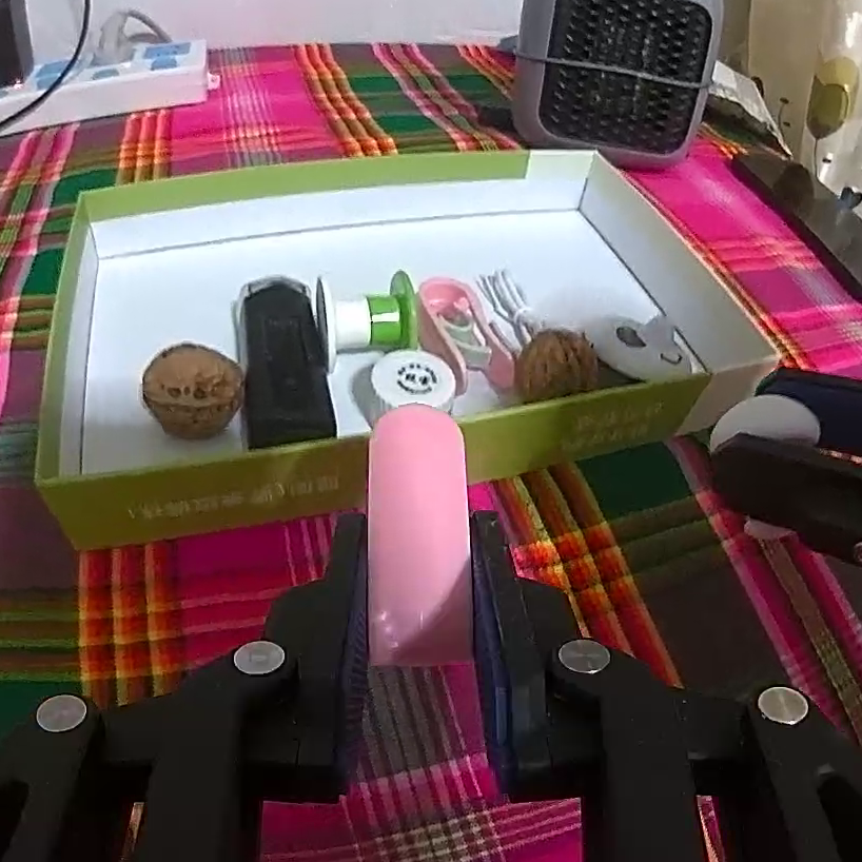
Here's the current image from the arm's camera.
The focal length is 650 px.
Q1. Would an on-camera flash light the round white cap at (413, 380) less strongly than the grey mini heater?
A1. No.

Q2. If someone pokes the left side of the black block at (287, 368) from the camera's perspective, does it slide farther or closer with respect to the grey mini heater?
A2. Closer.

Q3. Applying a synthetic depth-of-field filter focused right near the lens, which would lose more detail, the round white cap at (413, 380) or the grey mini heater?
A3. The grey mini heater.

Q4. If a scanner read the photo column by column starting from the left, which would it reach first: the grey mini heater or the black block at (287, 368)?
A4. The black block.

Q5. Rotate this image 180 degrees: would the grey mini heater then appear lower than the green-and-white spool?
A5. Yes.

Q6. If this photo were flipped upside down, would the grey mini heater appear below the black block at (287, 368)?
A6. Yes.

